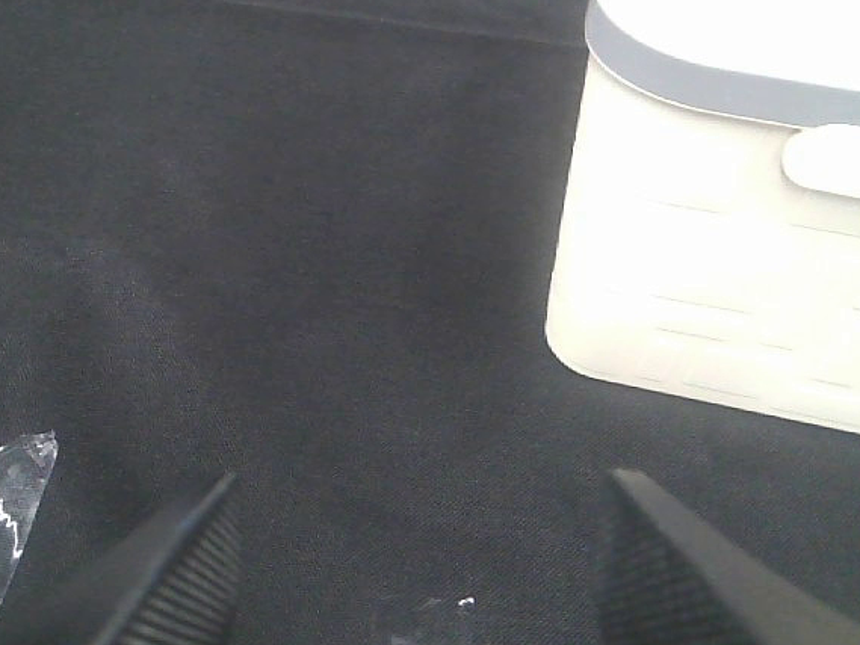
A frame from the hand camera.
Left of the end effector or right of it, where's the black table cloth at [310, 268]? Left
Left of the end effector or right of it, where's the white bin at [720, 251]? Right
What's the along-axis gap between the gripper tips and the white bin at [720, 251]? Roughly 223 millimetres
